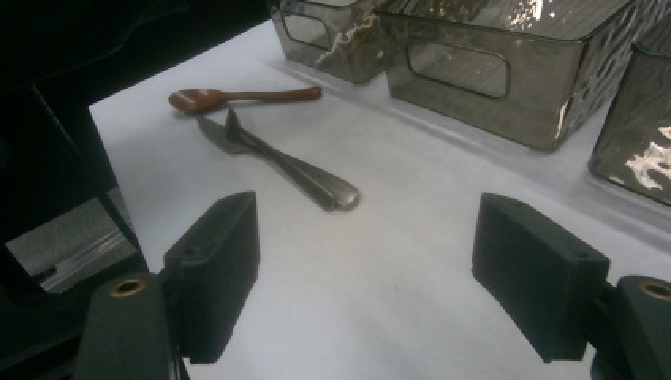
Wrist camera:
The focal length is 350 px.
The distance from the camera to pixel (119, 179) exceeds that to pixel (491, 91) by 9.5 cm.
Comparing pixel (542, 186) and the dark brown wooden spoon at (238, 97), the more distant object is the dark brown wooden spoon at (238, 97).
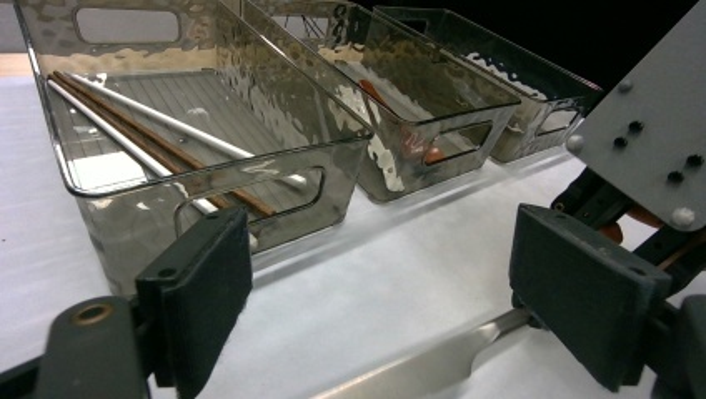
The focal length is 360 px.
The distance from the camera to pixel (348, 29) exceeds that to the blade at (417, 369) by 28.6 cm.
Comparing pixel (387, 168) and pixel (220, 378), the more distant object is pixel (387, 168).
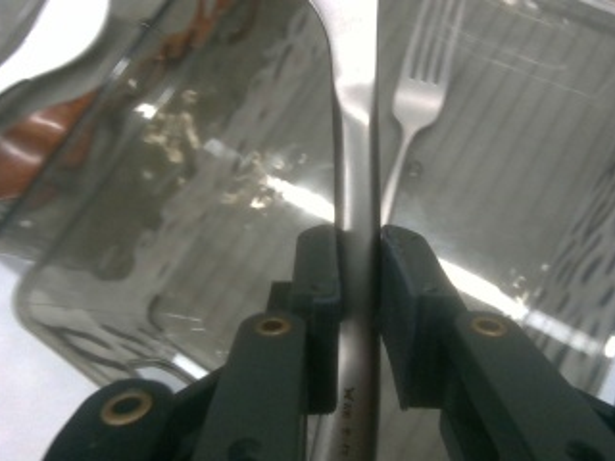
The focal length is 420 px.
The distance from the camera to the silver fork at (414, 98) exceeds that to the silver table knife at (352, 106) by 12.1 cm.
